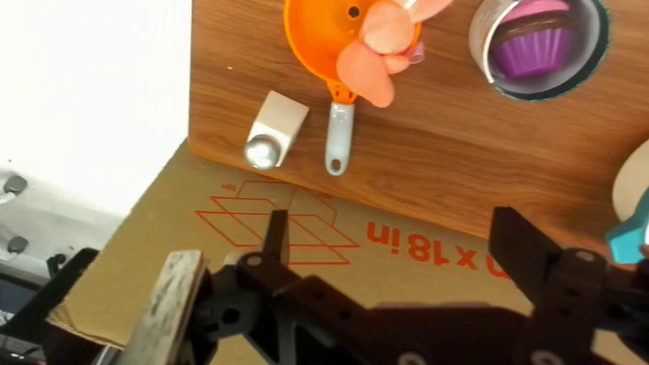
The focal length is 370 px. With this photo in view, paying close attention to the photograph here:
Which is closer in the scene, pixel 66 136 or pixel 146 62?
pixel 146 62

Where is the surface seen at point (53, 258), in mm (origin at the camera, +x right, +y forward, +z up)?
(-1165, 1609, -329)

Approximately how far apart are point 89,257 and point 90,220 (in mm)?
152

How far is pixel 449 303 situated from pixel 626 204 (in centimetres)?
16.0

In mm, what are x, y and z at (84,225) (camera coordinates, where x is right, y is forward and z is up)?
(-985, 1532, -177)

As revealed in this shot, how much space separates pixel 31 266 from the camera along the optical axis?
1736 mm

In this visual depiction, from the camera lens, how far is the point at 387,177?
34.2cm

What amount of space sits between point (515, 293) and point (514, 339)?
327 millimetres

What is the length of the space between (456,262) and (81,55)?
1239mm

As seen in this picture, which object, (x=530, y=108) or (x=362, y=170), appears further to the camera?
(x=362, y=170)

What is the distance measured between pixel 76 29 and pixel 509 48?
1.258 metres

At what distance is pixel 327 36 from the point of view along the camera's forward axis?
0.275 metres

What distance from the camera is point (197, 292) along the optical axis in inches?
3.96

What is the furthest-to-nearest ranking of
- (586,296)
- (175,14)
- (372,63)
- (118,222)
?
(118,222) → (175,14) → (372,63) → (586,296)

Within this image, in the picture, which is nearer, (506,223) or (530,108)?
(506,223)

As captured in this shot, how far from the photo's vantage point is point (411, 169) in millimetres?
334

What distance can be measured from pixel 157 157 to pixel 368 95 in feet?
3.942

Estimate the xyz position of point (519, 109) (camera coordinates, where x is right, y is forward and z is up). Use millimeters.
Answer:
(153, 291, 57)

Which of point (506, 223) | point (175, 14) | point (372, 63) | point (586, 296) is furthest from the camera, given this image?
point (175, 14)

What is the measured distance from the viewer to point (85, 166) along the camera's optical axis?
1364 millimetres

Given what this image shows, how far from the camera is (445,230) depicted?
1.295 ft

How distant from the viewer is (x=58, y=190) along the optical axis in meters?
1.447

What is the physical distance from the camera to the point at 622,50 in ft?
0.846
